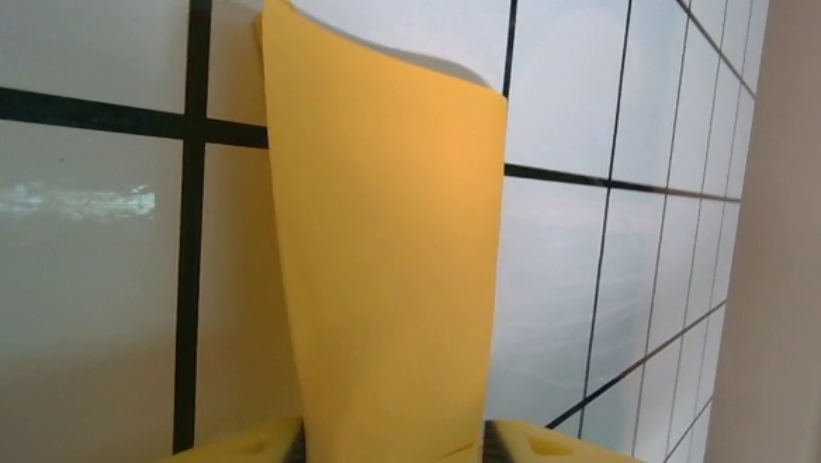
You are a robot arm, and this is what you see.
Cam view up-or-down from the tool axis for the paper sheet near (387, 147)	up
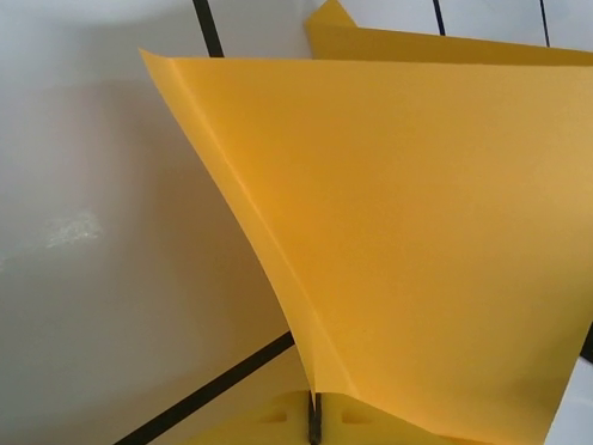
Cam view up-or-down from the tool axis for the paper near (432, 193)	up
